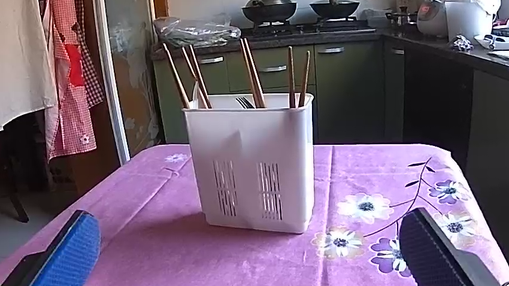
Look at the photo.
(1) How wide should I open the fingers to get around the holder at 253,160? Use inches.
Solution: 5.4 inches
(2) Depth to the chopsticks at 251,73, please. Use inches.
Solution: 17.2 inches
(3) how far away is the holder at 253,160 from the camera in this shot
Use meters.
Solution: 0.403 meters
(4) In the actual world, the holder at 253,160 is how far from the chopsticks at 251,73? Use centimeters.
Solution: 10.5 centimeters
